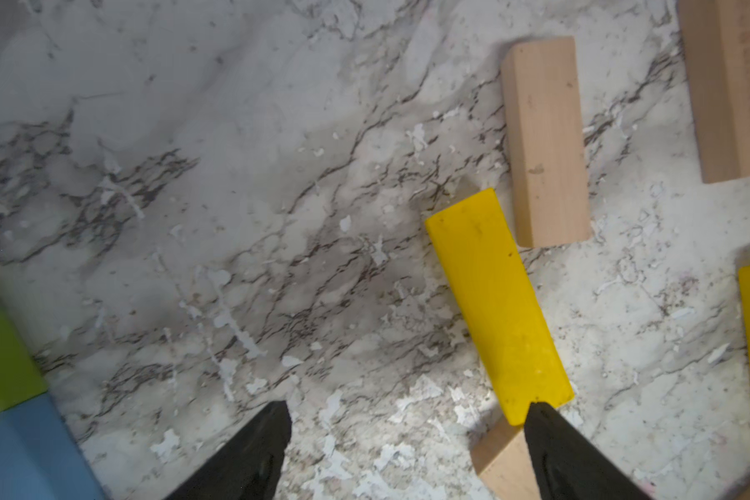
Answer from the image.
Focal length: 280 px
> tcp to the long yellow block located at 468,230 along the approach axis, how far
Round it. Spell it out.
Four centimetres
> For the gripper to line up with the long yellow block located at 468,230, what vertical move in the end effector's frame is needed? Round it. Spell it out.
Five centimetres up
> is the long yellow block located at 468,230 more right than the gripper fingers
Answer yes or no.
Yes
